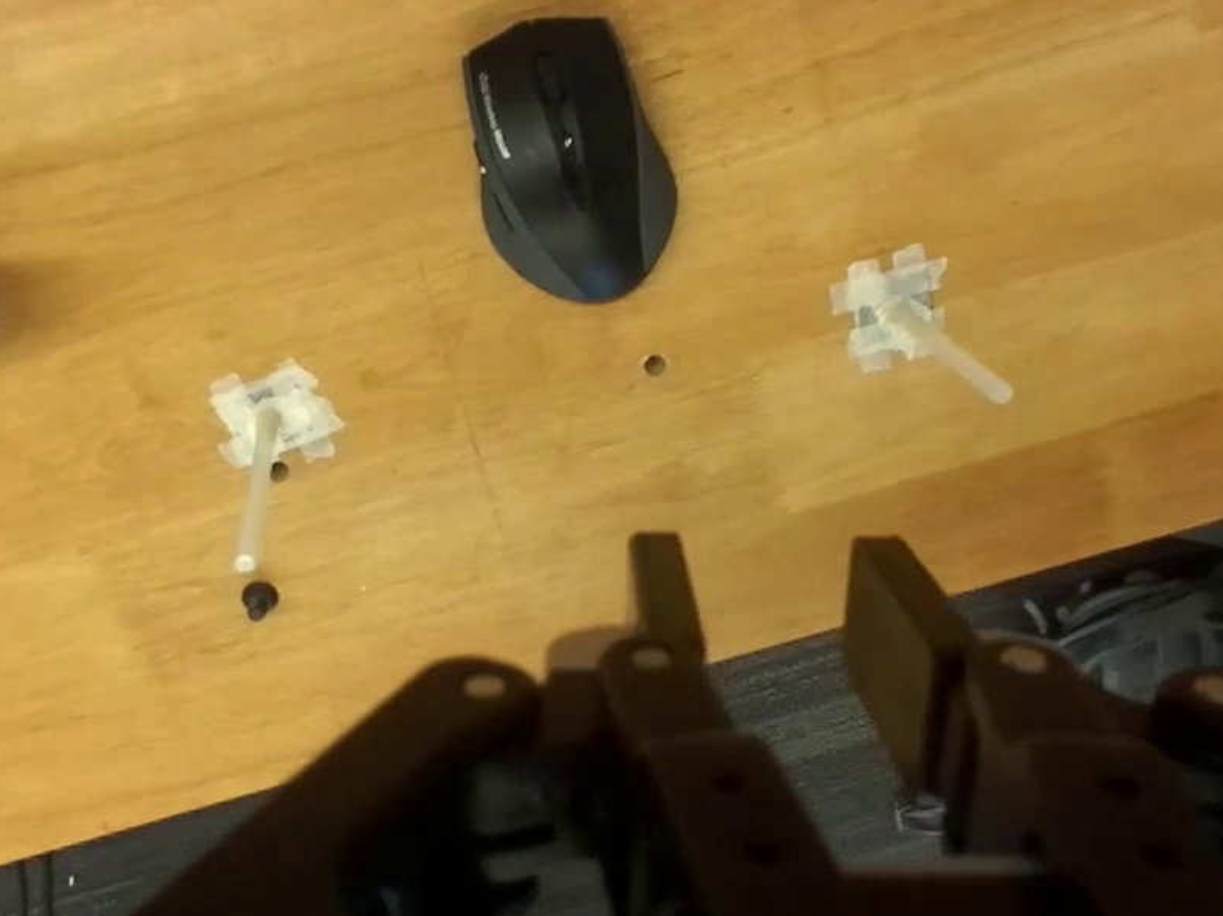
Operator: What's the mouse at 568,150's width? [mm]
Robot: Close to 64 millimeters.
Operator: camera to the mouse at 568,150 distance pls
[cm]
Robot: Maybe 38.7 centimeters.
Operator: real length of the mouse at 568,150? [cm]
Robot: My estimate is 10.2 centimeters.
